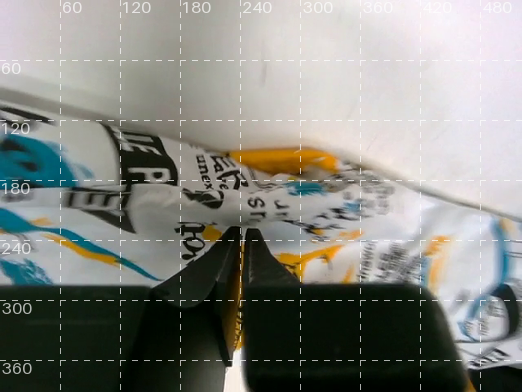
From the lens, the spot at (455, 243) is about 18.1 cm away.
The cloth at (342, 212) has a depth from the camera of 15.1 cm.
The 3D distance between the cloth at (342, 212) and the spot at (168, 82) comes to 9.6 cm.
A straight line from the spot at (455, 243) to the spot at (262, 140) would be 12.7 cm long.
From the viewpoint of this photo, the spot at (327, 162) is 15.5 cm away.
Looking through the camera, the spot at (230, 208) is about 13.8 cm away.
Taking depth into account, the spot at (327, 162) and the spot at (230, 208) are 5.4 cm apart.
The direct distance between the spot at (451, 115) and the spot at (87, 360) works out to 18.0 cm.
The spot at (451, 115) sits 15.8 cm from the camera.
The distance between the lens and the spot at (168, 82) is 12.8 cm.
